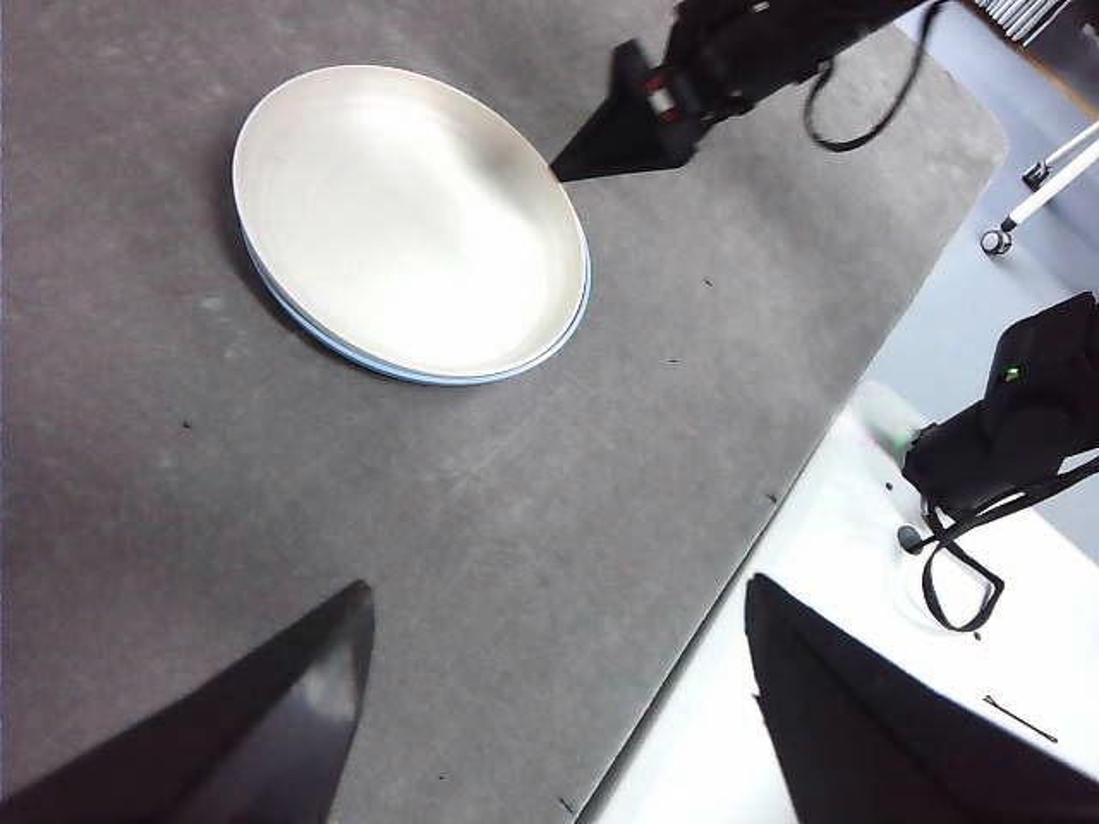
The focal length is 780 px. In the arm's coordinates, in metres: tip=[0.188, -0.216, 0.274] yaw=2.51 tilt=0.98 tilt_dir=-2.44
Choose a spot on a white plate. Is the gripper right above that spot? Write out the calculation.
White plate: pixel (414, 230)
Where the gripper would land: (366, 802)
Error right in the image: about -0.015 m (measured parallel to the ground, though from here the point appears right of the landing spot)
Error up in the image: about 0.305 m
Image right, in the arm's axes = (cos(yaw), sin(yaw)) = (cos(2.51), sin(2.51)) = (-0.807, 0.590)
Image up, in the arm's axes = (-sin(yaw), cos(yaw)) = (-0.590, -0.807)
Move = error right * image right + error up * image up = -0.015 * (-0.807, 0.590) + 0.305 * (-0.590, -0.807) = (-0.168, -0.255) m
Target = tip + move = (0.188, -0.216) + (-0.168, -0.255) = (0.020, -0.471) m
Length of the move = sqrt((-0.168)^2 + (-0.255)^2) = 0.305 m
Lined up (within 0.02 m)? 0.305 >= 0.02, so no
